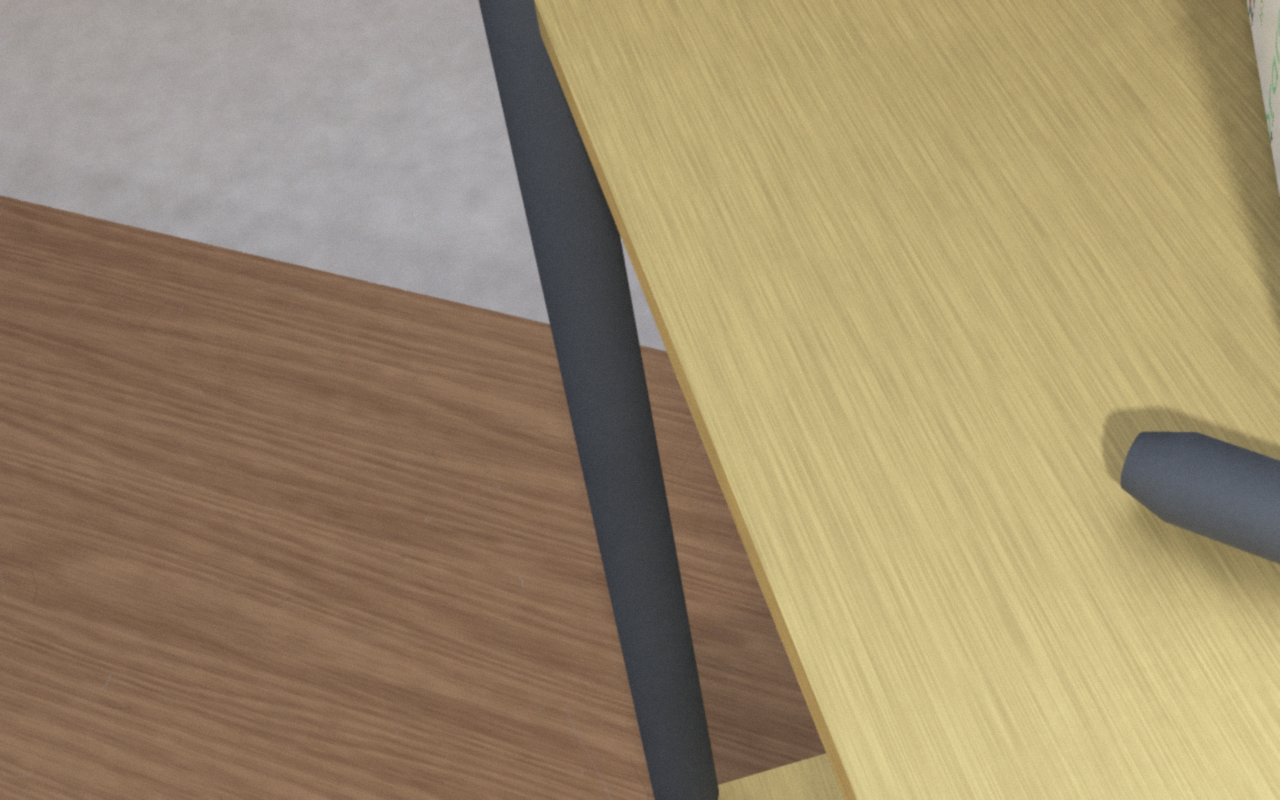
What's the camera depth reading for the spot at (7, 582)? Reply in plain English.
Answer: The distance from the camera to the spot at (7, 582) is 44.4 inches.
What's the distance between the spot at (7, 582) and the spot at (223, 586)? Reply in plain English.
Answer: The spot at (223, 586) lies at a distance from the spot at (7, 582) of about 5.2 inches.
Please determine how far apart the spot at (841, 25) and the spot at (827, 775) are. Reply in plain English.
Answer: A straight line from the spot at (841, 25) to the spot at (827, 775) would be 11.8 inches long.
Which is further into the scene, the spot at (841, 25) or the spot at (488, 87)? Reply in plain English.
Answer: Of the spot at (841, 25) and the spot at (488, 87), the camera is farther from the spot at (488, 87).
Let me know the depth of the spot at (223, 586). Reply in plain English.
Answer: The z-distance from the camera to the spot at (223, 586) is 43.5 inches.
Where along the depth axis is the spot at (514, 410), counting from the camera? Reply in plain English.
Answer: As far as I can tell, the spot at (514, 410) is 46.3 inches from the camera.
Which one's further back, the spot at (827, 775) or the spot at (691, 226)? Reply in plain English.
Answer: Of the two, the spot at (827, 775) and the spot at (691, 226), the farther is the spot at (827, 775).
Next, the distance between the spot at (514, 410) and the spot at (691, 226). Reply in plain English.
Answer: The distance separating the spot at (514, 410) and the spot at (691, 226) is roughly 33.5 inches.
